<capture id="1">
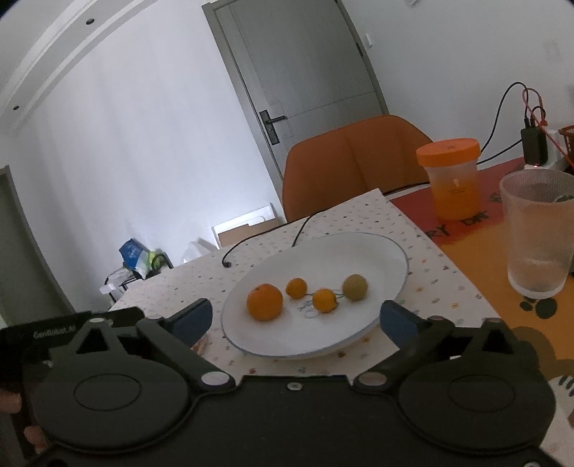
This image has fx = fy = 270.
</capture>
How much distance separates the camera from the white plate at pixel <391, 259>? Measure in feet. Approximately 0.9 ft.
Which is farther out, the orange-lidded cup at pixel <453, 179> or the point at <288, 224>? It would be the point at <288, 224>.
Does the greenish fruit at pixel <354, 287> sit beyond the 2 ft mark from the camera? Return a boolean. false
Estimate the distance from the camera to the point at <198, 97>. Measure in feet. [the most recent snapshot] 4.9 ft, roughly.
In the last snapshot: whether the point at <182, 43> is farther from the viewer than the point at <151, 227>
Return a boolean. false
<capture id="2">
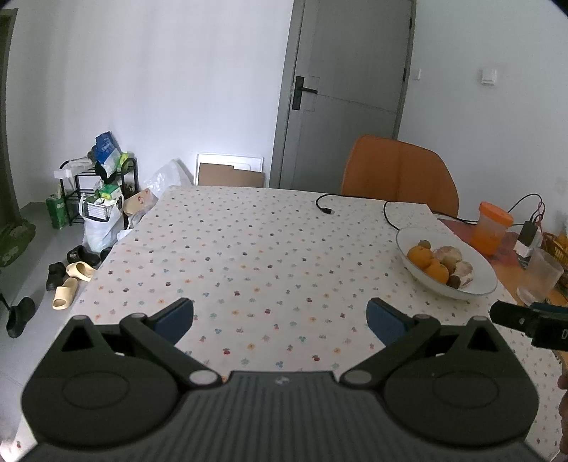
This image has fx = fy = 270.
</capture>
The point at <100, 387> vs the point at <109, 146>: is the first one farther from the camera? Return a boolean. false
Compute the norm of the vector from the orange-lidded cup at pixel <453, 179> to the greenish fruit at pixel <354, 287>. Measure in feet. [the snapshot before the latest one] It comes to 0.7 ft.
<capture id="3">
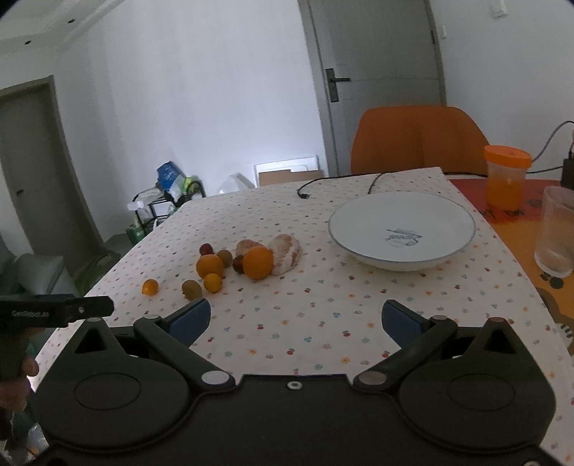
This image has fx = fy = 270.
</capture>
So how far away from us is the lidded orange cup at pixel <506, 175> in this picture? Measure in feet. 1.1 ft or so.
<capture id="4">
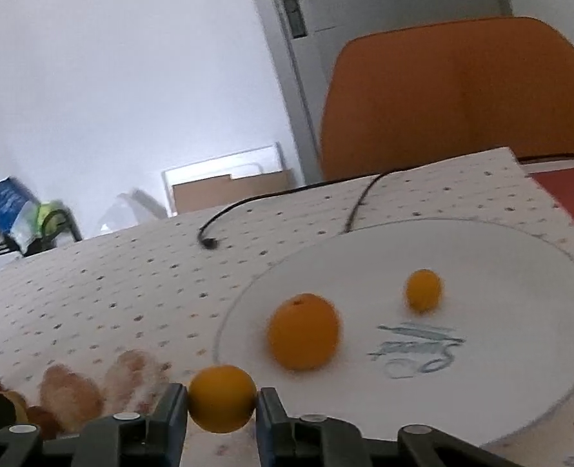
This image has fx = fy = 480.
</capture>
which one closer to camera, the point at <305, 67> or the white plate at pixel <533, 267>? The white plate at pixel <533, 267> is the nearer one.
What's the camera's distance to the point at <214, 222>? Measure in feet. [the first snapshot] That's 5.9 ft.
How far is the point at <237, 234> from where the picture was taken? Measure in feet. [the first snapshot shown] The camera is 5.7 ft from the point at <237, 234>.
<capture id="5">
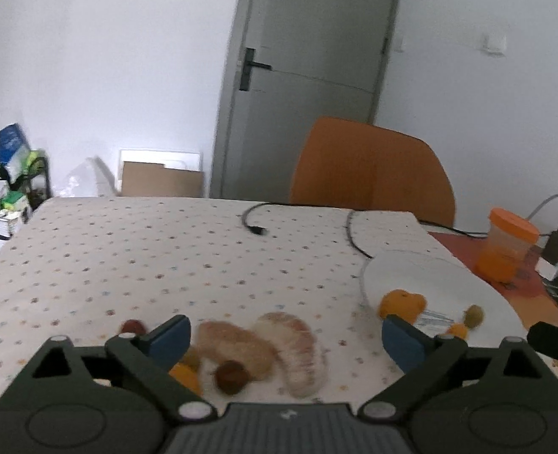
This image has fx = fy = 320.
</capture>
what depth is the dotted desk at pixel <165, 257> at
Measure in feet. It's 1.1 ft away.
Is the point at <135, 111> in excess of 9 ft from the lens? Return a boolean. false
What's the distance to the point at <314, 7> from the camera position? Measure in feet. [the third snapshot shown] Roughly 4.0 ft from the viewpoint.
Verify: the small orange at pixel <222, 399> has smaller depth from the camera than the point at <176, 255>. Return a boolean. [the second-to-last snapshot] true
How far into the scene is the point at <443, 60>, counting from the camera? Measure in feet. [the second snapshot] The depth is 3.5 ft.
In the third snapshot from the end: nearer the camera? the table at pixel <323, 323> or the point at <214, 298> Closer: the table at pixel <323, 323>
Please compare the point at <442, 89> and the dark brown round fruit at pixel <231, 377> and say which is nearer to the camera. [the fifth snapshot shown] That's the dark brown round fruit at pixel <231, 377>.
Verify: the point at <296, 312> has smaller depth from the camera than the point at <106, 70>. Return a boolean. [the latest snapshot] true
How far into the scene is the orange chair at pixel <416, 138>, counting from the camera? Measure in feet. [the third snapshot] I'd estimate 2.4 ft.
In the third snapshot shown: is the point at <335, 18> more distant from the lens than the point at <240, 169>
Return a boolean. false
